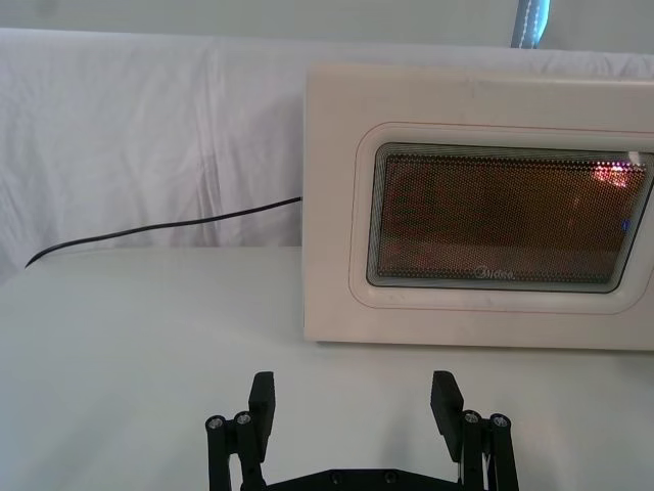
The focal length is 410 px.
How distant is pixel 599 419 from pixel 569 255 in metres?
0.138

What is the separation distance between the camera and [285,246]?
70.3 centimetres

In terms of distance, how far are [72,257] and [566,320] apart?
0.634m

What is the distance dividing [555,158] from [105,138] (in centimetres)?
60.9

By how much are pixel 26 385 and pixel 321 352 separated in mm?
266

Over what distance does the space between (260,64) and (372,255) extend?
0.405m

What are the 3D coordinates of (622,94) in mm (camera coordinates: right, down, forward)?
(222, -115, 304)

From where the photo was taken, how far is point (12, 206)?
634 mm

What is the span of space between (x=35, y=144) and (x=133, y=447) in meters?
0.525

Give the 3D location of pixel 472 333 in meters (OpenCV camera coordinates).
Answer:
(0.137, 0.084, 0.389)

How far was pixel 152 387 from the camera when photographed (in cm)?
35.6

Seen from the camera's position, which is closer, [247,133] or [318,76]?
[318,76]

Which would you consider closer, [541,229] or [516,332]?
[541,229]

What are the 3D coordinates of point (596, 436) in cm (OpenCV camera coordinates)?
(20.8, 14.8, 31.3)

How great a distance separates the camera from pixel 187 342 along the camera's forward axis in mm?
415

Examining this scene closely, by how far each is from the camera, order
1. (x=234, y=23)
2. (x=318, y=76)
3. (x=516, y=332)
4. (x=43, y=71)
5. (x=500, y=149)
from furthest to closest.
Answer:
1. (x=234, y=23)
2. (x=43, y=71)
3. (x=516, y=332)
4. (x=500, y=149)
5. (x=318, y=76)

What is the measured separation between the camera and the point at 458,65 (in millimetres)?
631

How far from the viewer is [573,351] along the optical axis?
0.404 m

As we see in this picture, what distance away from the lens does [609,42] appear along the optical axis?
0.883 meters

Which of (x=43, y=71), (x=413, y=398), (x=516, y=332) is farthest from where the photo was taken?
(x=43, y=71)

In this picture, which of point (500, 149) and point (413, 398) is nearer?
point (500, 149)

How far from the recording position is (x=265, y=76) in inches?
24.07

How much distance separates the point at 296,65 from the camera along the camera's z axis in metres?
0.612
